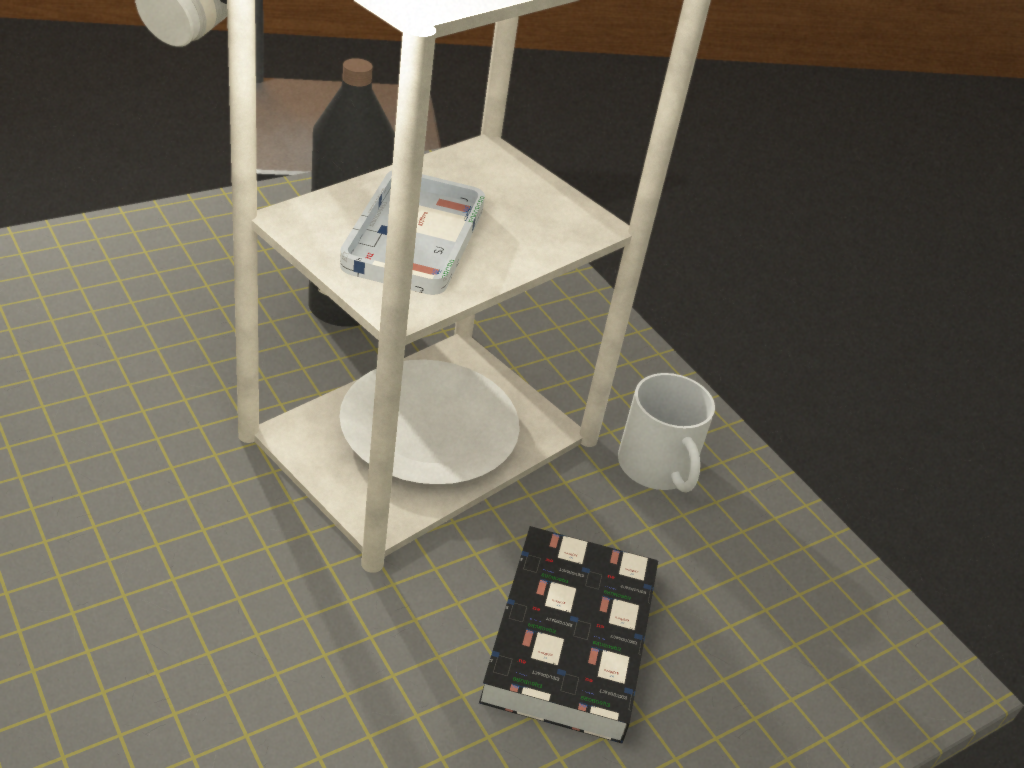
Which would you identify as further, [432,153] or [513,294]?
[432,153]

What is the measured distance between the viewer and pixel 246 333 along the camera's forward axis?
3.660 ft

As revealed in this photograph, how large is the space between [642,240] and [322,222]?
297 mm

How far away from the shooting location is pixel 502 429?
124.7 cm

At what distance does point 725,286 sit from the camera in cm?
319.2

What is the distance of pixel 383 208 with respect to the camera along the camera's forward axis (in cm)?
107.0

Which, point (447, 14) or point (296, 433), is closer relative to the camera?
point (447, 14)

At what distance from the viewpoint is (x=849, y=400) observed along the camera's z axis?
2.895m

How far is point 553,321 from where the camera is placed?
1.435m

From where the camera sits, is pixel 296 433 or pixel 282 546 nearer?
pixel 282 546

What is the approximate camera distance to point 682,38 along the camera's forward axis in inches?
38.06

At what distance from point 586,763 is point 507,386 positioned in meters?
0.465

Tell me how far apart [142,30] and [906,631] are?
3.433 meters

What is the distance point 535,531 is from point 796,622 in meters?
0.268

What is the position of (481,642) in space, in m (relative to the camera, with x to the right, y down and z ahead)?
(-0.028, 0.236, 1.065)

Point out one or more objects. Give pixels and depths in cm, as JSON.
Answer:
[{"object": "book", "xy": [572, 635], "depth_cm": 104.6}, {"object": "plate", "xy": [437, 422], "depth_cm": 125.4}]

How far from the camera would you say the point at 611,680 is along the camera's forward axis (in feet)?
3.331

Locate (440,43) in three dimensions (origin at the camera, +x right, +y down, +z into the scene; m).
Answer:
(-0.249, -1.184, 4.061)
